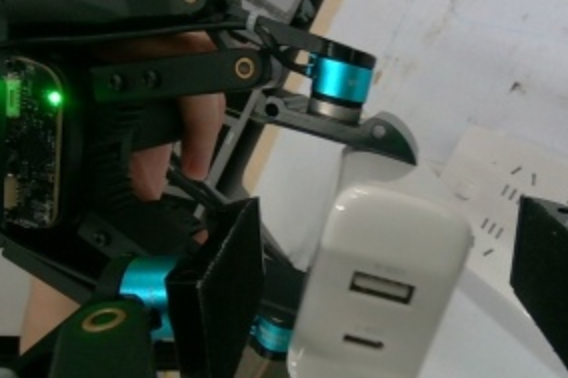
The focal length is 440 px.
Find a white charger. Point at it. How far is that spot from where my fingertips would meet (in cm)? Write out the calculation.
Where the fingertips would meet: at (377, 226), depth ≈ 11.2 cm
White charger: at (395, 239), depth ≈ 6.6 cm
Forward = object depth − fingertip depth = 6.6 − 11.2 = -4.6 cm
Right of the fingertips ≈ -0.1 cm
Down from the fingertips ≈ -0.1 cm
Straight-line distance = √(forward² + right² + down²) = √((-4.6)² + (-0.1)² + (-0.1)²) = 4.6 cm
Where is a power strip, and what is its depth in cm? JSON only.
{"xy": [501, 169], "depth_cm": 28.7}
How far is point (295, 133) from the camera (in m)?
0.551
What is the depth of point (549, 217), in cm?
11.0
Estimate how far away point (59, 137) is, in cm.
9.4
